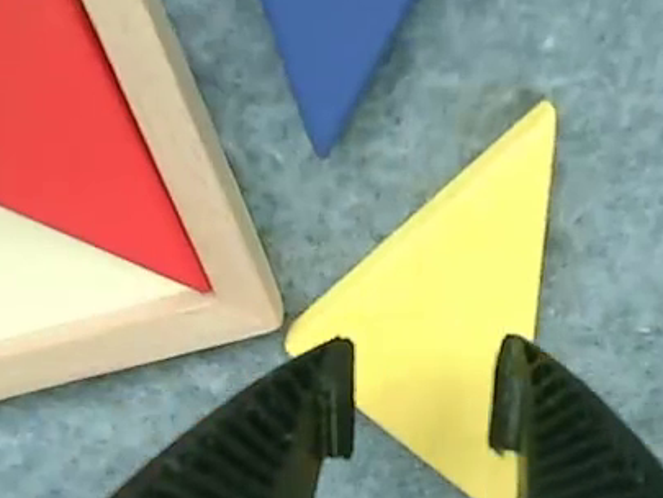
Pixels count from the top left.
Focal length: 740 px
**Question:** What is the direct line distance between pixel (372, 49) and pixel (352, 72), in millimetres?
**Answer:** ~5 millimeters

**Question:** Depth reading at pixel (595, 41), in millimetres?
**Answer:** ~123 millimeters

**Question:** What's the length of the vector from pixel (56, 449) to pixel (498, 84), in millimetres?
**Answer:** ~126 millimeters

**Question:** How far is pixel (372, 49) from me, looking through this camera, in millimetres?
**Answer:** ~119 millimeters

